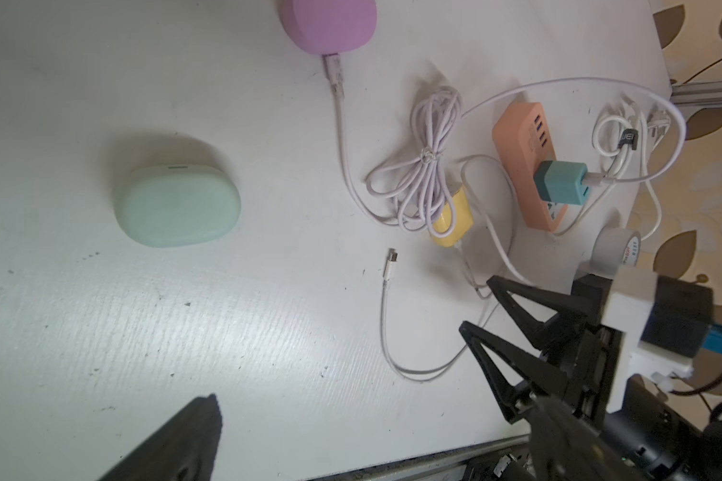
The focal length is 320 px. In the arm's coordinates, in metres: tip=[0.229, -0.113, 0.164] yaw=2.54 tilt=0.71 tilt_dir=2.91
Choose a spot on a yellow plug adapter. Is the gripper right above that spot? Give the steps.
Yellow plug adapter: at (463, 211)
Spot straight below the gripper: (229, 271)
Offset right in the image ≈ 0.199 m
Offset up in the image ≈ 0.021 m
Image right, in the arm's axes = (cos(yaw), sin(yaw)) = (cos(2.54), sin(2.54)) = (-0.824, 0.566)
Image up, in the arm's axes = (-sin(yaw), cos(yaw)) = (-0.566, -0.824)
Move = offset right * image right + offset up * image up = 0.199 * (-0.824, 0.566) + 0.021 * (-0.566, -0.824) = (-0.176, 0.095) m
Target = tip + move = (0.229, -0.113) + (-0.176, 0.095) = (0.053, -0.018) m
Distance to move = sqrt((-0.176)^2 + 0.095^2) = 0.200 m
Lined up (within 0.02 m)? 0.200 >= 0.02, so no
